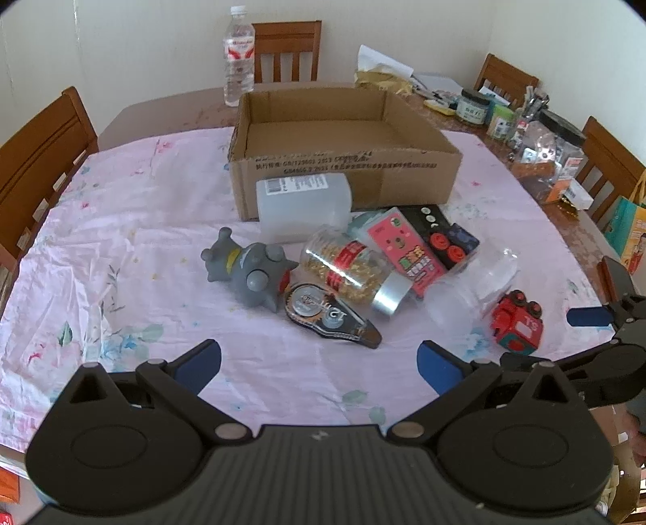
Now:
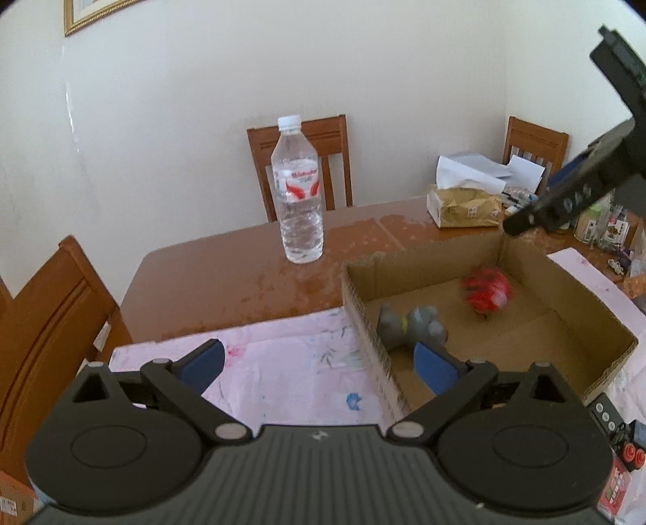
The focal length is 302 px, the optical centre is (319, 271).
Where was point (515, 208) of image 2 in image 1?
[436, 102]
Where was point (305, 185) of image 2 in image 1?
[242, 50]
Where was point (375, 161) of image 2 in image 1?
[344, 64]
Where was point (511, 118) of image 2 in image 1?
[489, 55]
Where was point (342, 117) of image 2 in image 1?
[318, 23]
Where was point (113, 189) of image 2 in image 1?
[105, 70]
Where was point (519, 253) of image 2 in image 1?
[397, 108]
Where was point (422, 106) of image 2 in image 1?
[399, 25]
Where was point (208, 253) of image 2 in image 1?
[171, 103]
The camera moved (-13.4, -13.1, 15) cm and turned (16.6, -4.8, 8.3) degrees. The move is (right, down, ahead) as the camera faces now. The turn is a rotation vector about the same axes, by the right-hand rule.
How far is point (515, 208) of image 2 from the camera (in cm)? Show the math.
Match in image 1: (436, 102)
Lens distortion: too large to triangulate
Estimated depth ~ 54.8 cm
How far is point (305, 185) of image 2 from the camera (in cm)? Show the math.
Match in image 1: (242, 50)
Lens distortion: too large to triangulate
Estimated depth ~ 40.5 cm
